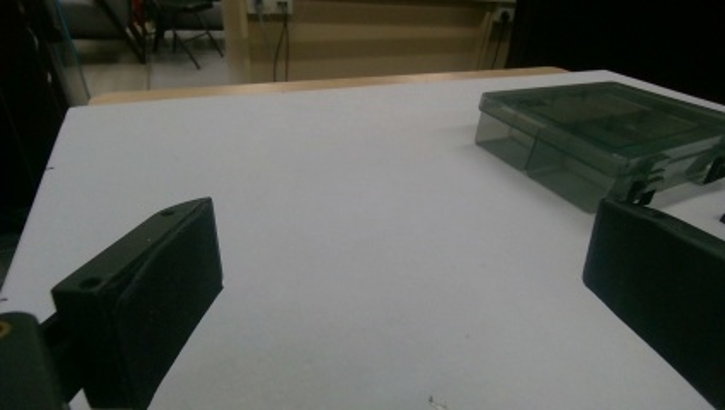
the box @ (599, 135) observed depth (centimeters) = 26.9
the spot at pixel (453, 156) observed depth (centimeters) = 32.4
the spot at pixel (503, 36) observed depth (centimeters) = 185.9
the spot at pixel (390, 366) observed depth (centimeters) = 15.3
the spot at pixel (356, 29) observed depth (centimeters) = 159.8
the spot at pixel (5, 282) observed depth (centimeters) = 17.2
